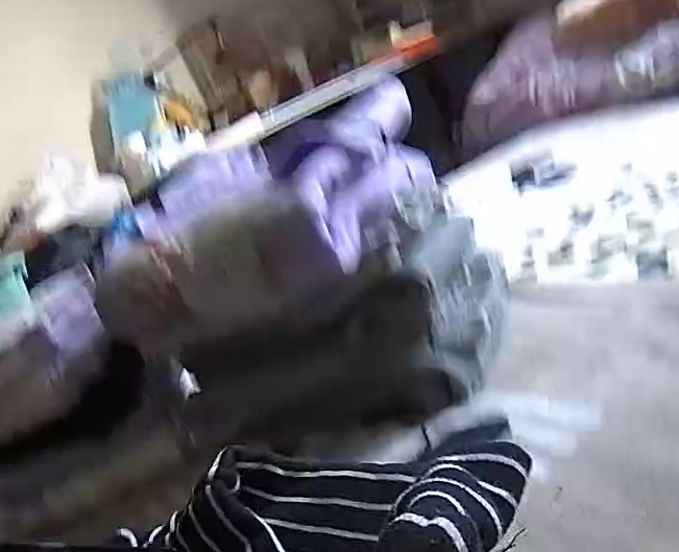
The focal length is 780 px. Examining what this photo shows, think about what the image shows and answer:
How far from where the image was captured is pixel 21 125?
186.2 centimetres

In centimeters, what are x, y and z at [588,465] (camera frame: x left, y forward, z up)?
(-12.5, 36.7, -9.3)

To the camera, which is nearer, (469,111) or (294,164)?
(294,164)

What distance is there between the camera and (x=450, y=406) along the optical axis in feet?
1.632

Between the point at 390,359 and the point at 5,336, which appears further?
the point at 5,336

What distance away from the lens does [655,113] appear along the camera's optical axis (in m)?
1.053

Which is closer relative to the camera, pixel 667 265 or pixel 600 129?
pixel 667 265

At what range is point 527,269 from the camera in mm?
681

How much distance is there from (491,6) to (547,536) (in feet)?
5.616

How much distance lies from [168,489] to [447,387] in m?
0.243

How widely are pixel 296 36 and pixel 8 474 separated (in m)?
1.885

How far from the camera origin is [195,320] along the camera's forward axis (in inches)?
20.80

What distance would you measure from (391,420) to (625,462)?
197 mm

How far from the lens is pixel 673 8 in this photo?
3.757 ft

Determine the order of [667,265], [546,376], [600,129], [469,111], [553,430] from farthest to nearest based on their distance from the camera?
[469,111]
[600,129]
[667,265]
[546,376]
[553,430]

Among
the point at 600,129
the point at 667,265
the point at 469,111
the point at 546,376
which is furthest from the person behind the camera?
the point at 469,111

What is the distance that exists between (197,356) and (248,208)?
0.162 m

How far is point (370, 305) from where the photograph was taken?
1.678 ft

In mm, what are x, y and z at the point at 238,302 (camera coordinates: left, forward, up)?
(65, 497, -16)

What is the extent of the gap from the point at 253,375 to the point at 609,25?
1.017 metres

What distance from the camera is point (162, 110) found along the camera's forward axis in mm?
1941

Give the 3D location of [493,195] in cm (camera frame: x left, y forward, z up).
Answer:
(-19.6, 98.5, 10.6)

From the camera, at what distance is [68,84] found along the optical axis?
76.02 inches
